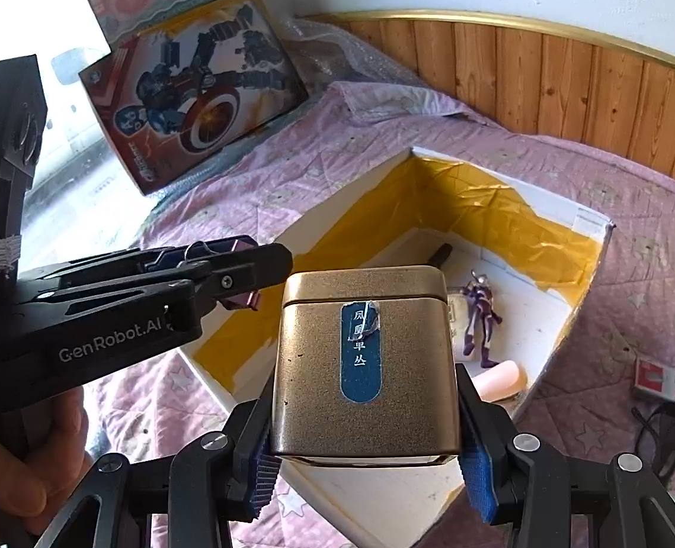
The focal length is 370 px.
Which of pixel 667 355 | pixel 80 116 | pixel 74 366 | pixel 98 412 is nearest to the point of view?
pixel 74 366

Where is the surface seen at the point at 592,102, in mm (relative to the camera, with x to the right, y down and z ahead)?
(429, -300, 462)

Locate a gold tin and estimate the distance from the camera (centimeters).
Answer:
(365,364), 8.5 centimeters

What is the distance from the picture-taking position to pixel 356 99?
27.09 inches

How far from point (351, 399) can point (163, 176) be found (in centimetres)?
74.4

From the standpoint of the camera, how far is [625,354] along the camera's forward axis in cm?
27.2

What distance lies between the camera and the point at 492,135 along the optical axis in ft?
1.99

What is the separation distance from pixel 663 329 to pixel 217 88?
2.863 ft

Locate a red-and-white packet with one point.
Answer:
(661, 382)

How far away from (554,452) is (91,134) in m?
4.95

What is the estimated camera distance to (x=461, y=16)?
0.53m

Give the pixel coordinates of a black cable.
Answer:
(664, 435)

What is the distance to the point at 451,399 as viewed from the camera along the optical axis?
0.08 meters

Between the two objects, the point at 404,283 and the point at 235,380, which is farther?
the point at 235,380

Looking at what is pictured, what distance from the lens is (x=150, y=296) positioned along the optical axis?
3.54 inches

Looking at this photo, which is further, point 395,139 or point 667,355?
point 395,139

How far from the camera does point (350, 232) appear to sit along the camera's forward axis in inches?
14.51

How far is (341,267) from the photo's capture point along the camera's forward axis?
0.38 metres

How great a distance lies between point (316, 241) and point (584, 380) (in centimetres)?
28.6

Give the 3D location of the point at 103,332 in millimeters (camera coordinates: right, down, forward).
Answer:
(-61, 15, 79)
